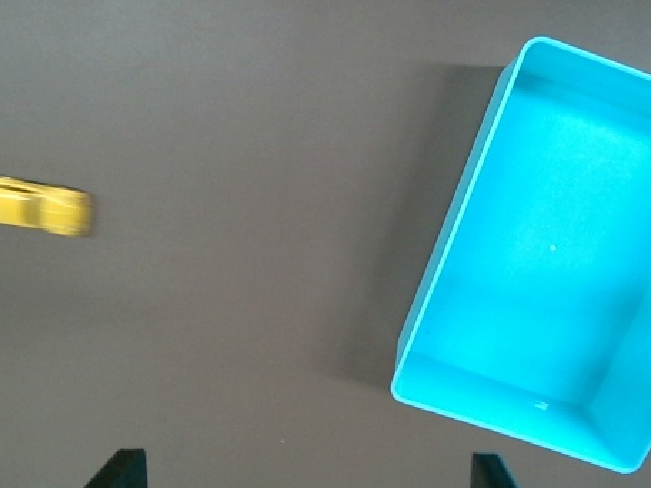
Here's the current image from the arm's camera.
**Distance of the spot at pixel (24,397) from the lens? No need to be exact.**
About 25 inches

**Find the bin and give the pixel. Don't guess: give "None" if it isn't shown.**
(583,256)

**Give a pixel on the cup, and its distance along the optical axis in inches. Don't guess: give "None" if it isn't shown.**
None

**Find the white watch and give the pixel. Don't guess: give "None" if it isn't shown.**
None

